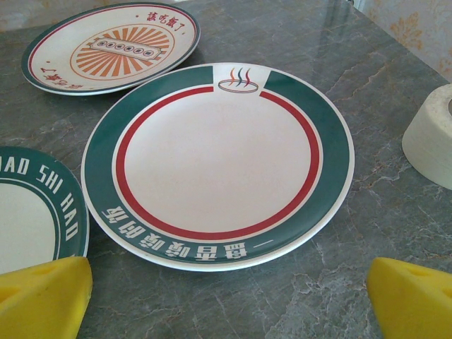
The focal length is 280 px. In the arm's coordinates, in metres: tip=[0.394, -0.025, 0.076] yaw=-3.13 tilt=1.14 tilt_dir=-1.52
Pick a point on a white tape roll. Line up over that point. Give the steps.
White tape roll: pixel (431, 134)
Spot straight below the gripper: (239, 311)
Gap right in the picture ≈ 0.122 m
Gap up in the picture ≈ 0.091 m
Picture right, in the arm's axes = (cos(yaw), sin(yaw)) = (cos(-3.13), sin(-3.13)) = (-1.000, -0.012)
Picture up, in the arm's axes = (-sin(yaw), cos(yaw)) = (0.012, -1.000)
Move = gap right · picture right + gap up · picture up = 0.122 · (-1.000, -0.012) + 0.091 · (0.012, -1.000) = (-0.121, -0.092) m
New position = tip + move = (0.394, -0.025) + (-0.121, -0.092) = (0.273, -0.117) m
Distance to move = √((-0.121)² + (-0.092)²) = 0.152 m
Lined up before moving (within 0.02 m)? 0.152 ≥ 0.02, so no
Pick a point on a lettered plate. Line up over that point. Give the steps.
Lettered plate: pixel (28, 219)
Spot straight below the gripper: (239, 311)
Gap right in the picture ≈ -0.131 m
Gap up in the picture ≈ 0.052 m
Picture right, in the arm's axes = (cos(yaw), sin(yaw)) = (cos(-3.13), sin(-3.13)) = (-1.000, -0.012)
Picture up, in the arm's axes = (-sin(yaw), cos(yaw)) = (0.012, -1.000)
Move = gap right · picture right + gap up · picture up = -0.131 · (-1.000, -0.012) + 0.052 · (0.012, -1.000) = (0.132, -0.050) m
New position = tip + move = (0.394, -0.025) + (0.132, -0.050) = (0.526, -0.075) m
Distance to move = √(0.132² + (-0.050)²) = 0.141 m
Lined up before moving (within 0.02 m)? 0.141 ≥ 0.02, so no
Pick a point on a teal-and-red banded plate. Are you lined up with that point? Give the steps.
Teal-and-red banded plate: pixel (218, 162)
Spot straight below the gripper: (239, 311)
Gap right in the picture ≈ -0.012 m
Gap up in the picture ≈ 0.094 m
Picture right, in the arm's axes = (cos(yaw), sin(yaw)) = (cos(-3.13), sin(-3.13)) = (-1.000, -0.012)
Picture up, in the arm's axes = (-sin(yaw), cos(yaw)) = (0.012, -1.000)
Move = gap right · picture right + gap up · picture up = -0.012 · (-1.000, -0.012) + 0.094 · (0.012, -1.000) = (0.013, -0.094) m
New position = tip + move = (0.394, -0.025) + (0.013, -0.094) = (0.407, -0.119) m
Distance to move = √(0.013² + (-0.094)²) = 0.095 m
Lined up (within 0.02 m)? 0.095 ≥ 0.02, so no
